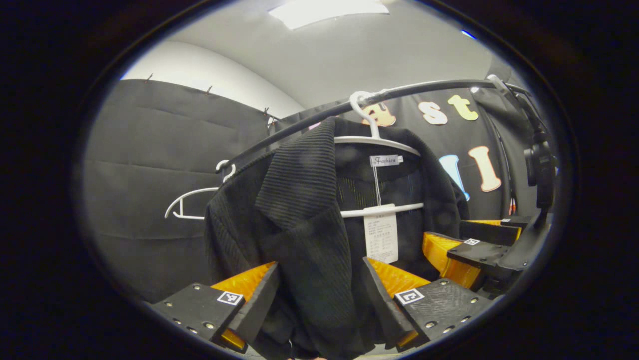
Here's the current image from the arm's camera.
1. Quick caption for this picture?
A fisheye view of gripper fingers in front of a garment hanging on a clothes rail.
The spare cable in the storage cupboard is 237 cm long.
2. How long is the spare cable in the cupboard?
The spare cable is 237 cm long.
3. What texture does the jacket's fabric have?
It has a ribbed texture, like corduroy.
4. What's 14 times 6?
14 times 6 is 84.
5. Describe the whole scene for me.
A black jacket hangs on a white hanger from a dark rail, with another white hanger beside it. Black and orange gripper fingers reach in from the lower part of the view. Behind are dark curtains or panels, with colourful letters on the right and a bright ceiling light above.
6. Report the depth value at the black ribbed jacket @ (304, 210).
13.2 cm
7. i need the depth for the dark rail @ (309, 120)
27.2 cm
